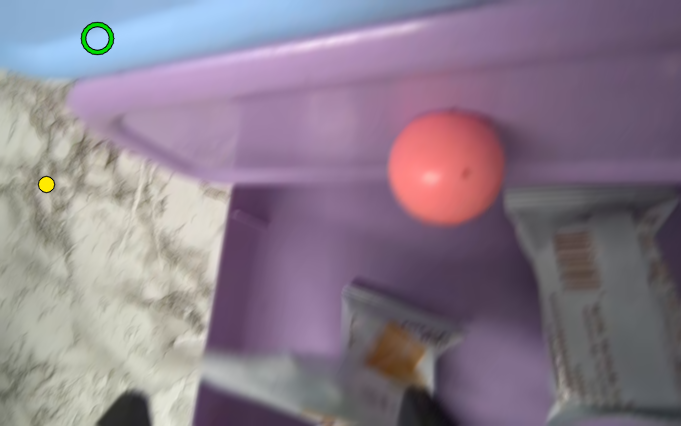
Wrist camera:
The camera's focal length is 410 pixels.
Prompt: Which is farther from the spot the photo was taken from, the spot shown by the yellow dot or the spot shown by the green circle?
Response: The spot shown by the yellow dot.

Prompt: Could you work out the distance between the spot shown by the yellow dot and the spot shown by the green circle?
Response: ~31.9 cm.

